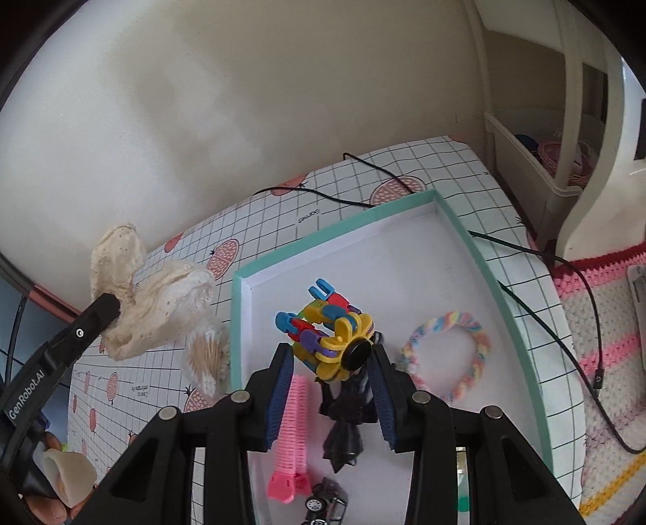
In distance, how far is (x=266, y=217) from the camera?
1.123 feet

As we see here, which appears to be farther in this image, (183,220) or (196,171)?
(183,220)

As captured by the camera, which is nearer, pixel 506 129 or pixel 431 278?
pixel 431 278

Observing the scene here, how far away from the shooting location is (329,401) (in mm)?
165

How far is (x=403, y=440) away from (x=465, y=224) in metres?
0.215

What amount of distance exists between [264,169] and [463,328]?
1.360 ft

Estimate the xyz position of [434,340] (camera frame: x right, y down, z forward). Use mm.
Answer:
(82, 43, 174)

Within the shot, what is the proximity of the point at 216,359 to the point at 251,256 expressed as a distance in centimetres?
14.0

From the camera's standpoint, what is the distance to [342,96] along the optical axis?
0.988 feet

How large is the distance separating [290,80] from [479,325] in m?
0.393

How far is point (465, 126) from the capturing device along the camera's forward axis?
315 mm

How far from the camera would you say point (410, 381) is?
8.9cm

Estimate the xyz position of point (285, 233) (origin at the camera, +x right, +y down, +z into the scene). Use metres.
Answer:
(-0.052, -0.065, 0.307)

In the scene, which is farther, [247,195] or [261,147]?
[247,195]

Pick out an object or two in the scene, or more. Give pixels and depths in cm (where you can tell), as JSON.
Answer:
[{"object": "pastel braided ring", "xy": [448, 355]}, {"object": "pink comb-like clip", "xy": [293, 436], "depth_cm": 15.8}, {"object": "teal-rimmed white tray", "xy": [456, 226], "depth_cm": 18.7}, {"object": "small toy car", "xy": [327, 499]}, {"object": "colourful plastic flower toy", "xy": [327, 327]}, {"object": "black cable", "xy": [525, 250]}]

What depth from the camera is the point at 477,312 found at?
0.551 ft

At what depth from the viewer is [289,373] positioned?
0.338 feet

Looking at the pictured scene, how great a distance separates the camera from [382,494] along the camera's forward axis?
0.131 meters
